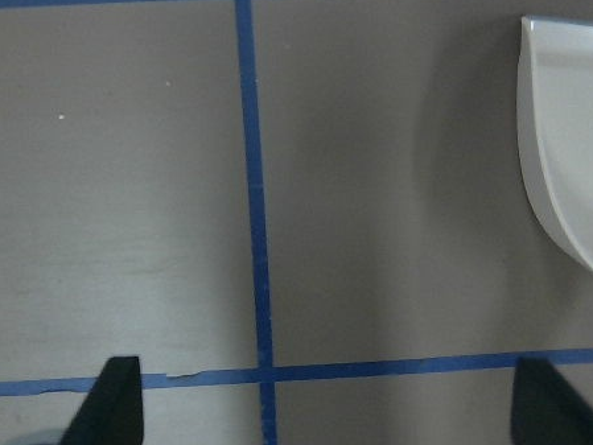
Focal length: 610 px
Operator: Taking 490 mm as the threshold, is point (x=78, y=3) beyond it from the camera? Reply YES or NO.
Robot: NO
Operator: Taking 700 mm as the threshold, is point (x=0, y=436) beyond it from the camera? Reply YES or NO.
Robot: NO
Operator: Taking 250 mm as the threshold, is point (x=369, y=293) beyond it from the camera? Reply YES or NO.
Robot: YES
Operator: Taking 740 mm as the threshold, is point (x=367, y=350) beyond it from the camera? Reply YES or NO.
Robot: NO
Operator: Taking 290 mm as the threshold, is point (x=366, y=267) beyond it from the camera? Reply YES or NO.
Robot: YES
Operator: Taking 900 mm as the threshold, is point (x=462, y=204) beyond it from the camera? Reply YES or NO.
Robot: NO
